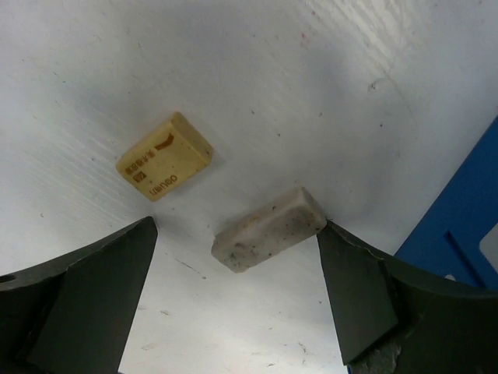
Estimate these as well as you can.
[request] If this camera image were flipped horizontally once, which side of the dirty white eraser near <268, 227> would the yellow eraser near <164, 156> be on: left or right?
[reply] right
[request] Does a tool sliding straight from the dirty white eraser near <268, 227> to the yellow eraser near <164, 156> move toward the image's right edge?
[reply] no
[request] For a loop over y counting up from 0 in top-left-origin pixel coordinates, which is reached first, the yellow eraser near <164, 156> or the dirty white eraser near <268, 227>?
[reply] the yellow eraser
